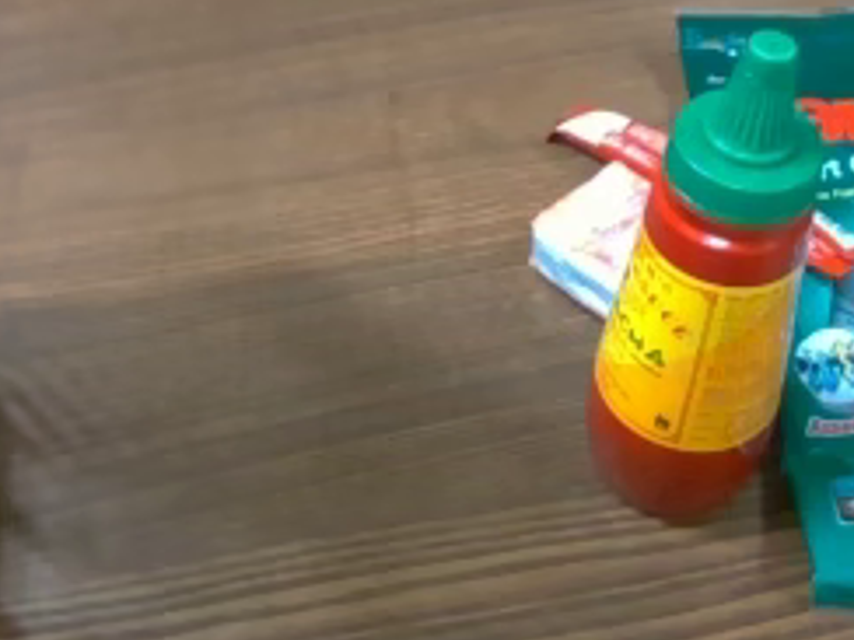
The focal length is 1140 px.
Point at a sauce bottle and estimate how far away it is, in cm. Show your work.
Position in the image: (691, 361)
Opposite edges: (636, 252), (795, 296)
Span in pixels = √((795 - 636)² + (296 - 252)²) = 165 px
True span ≈ 4.5 cm
Depth = focal length · true span / span in pixels = 1140 · 4.5 / 165 = 31.1 cm
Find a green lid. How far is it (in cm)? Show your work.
Position in the image: (747, 141)
Opposite edges: (743, 54), (743, 222)
Span in pixels = 222 - 54 = 168 px
True span ≈ 4.2 cm
Depth = focal length · true span / span in pixels = 1140 · 4.2 / 168 = 28.5 cm
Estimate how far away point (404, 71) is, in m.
0.547
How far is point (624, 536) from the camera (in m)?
0.379
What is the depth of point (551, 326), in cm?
44.1
